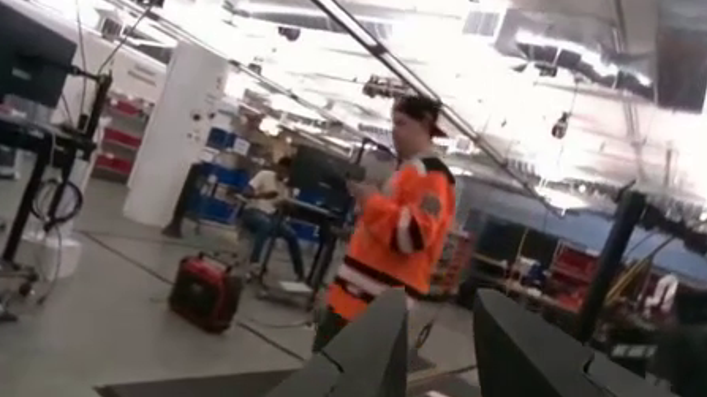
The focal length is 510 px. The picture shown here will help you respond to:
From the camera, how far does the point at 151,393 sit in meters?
2.132

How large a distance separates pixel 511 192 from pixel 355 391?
4.907 meters

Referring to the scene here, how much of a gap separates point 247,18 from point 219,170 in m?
1.506

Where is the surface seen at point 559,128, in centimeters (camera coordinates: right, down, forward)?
(191.0, -64.6, 463.0)

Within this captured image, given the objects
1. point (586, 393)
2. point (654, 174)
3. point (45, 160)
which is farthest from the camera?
point (654, 174)

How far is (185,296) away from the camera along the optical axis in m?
3.347

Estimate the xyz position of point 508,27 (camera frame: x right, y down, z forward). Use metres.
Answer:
(1.158, -1.271, 3.775)

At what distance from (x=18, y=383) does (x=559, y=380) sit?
2.418 m

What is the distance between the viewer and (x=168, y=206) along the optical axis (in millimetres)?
4481

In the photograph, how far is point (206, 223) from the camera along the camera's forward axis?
4870 millimetres

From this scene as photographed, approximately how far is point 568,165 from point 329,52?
2.559 metres

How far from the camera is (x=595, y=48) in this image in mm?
3609

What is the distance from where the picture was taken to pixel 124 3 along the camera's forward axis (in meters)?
4.941

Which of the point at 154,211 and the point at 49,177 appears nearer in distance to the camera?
the point at 49,177

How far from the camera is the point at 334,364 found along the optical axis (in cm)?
7.0

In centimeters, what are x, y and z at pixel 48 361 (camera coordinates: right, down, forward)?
(-126.7, 68.2, 220.5)

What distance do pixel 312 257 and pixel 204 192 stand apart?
3.868ft

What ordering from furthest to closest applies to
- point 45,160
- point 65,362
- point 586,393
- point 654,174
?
point 654,174 > point 45,160 > point 65,362 > point 586,393

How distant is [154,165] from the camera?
175.31 inches

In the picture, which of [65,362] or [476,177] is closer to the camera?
[65,362]

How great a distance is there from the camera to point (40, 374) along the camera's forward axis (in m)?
2.092

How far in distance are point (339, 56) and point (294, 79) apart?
50.7cm

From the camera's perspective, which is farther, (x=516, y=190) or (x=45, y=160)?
(x=516, y=190)
